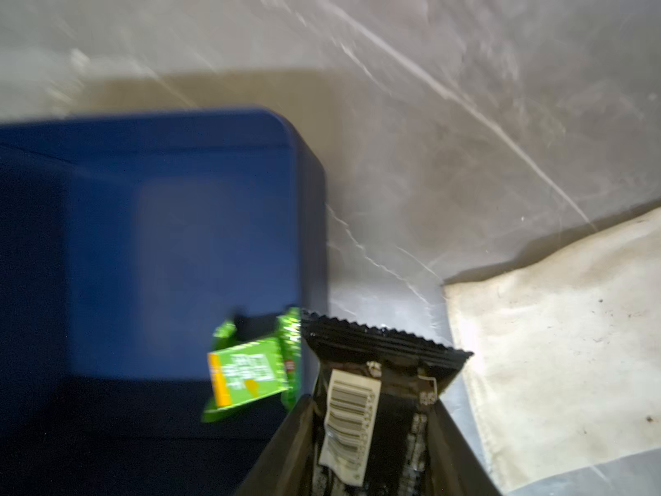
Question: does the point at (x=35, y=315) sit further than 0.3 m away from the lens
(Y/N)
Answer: N.

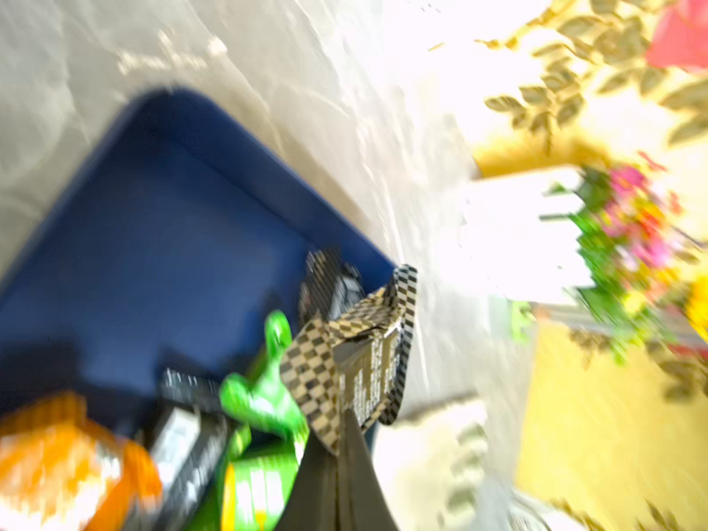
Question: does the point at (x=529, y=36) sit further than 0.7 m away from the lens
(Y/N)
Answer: N.

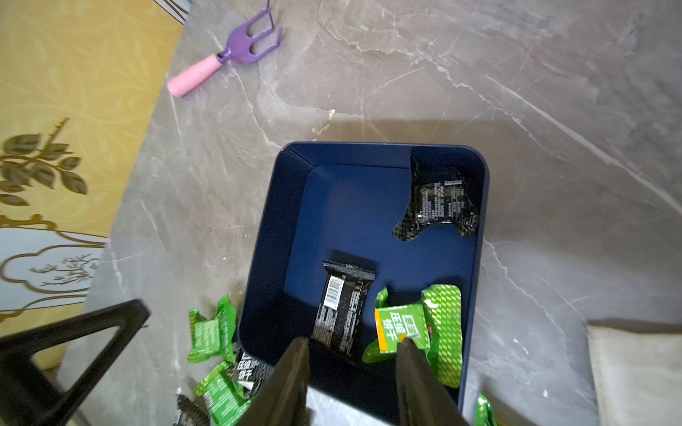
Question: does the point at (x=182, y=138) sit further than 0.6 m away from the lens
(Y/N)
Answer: N.

